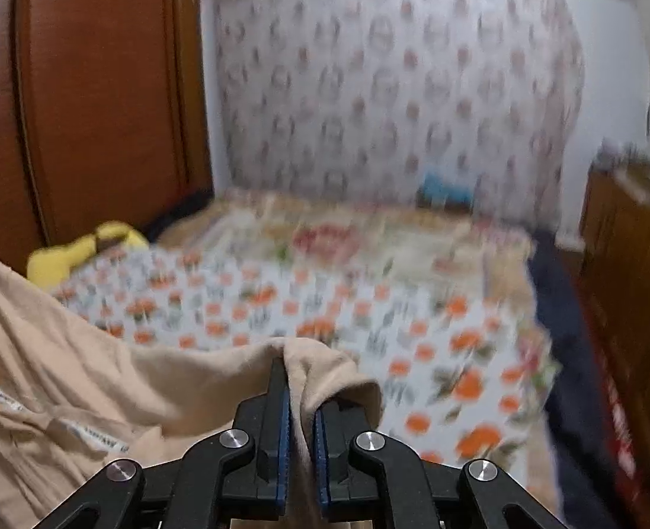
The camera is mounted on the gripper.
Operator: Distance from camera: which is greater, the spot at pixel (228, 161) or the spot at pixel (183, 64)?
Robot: spot at pixel (228, 161)
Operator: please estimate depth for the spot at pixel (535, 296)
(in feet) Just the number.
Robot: 3.0
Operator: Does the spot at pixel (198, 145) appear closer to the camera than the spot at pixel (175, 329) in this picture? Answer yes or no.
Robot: no
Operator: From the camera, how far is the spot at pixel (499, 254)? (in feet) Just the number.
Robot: 3.9
